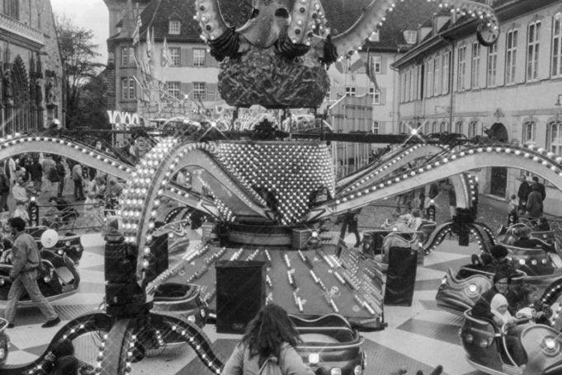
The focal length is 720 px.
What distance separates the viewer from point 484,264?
1088cm

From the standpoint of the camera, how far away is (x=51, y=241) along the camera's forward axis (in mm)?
11481

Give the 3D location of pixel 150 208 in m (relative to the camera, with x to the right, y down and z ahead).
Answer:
(-1.25, 0.20, 6.85)

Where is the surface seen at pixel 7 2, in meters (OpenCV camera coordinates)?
(-17.04, -11.58, 44.90)

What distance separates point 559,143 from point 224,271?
19137 mm

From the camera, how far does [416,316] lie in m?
10.5

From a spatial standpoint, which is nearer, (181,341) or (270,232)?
(181,341)

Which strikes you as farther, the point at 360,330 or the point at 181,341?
the point at 360,330

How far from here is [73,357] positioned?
5.22 m

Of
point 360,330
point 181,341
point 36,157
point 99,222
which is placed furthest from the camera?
point 36,157

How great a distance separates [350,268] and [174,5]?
1982 inches

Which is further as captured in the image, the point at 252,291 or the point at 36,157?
the point at 36,157

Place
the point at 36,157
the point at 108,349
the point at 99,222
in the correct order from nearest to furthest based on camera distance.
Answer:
the point at 108,349 → the point at 99,222 → the point at 36,157

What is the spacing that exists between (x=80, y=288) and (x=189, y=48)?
4787 centimetres

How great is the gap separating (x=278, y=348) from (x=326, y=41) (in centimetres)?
707

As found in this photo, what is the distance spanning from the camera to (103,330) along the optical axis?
6.70 meters

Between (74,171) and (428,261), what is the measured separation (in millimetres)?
15632

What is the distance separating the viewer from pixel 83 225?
1856 centimetres

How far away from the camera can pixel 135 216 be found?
260 inches

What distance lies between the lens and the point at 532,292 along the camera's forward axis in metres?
8.68

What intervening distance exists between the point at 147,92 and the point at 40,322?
859 inches

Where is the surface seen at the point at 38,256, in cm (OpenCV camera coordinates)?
(-328, 94, 966)

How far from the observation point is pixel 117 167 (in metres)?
10.4
